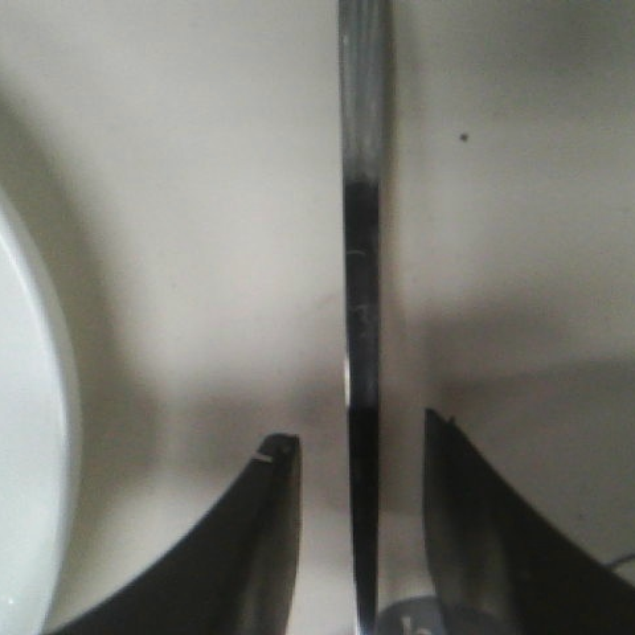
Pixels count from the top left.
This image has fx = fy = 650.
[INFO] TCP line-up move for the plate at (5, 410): left 3 in; up 0 in
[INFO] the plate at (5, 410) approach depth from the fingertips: 1 in
